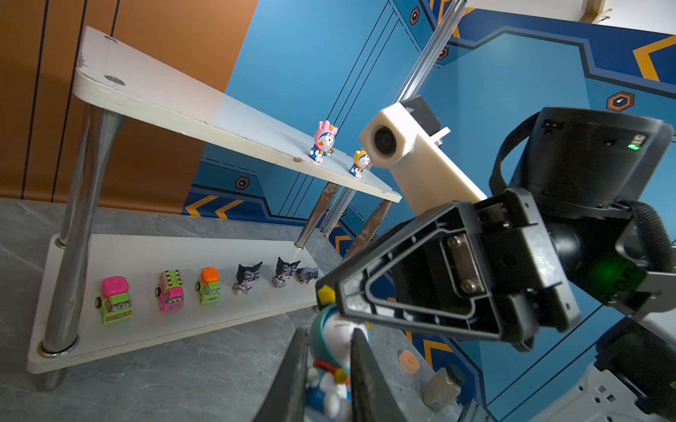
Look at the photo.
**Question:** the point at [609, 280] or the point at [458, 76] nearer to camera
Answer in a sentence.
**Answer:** The point at [609, 280] is in front.

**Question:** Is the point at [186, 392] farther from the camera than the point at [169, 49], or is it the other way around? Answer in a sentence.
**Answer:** I'd go with the point at [169, 49].

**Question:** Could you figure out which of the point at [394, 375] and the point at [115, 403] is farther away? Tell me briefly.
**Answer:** the point at [394, 375]

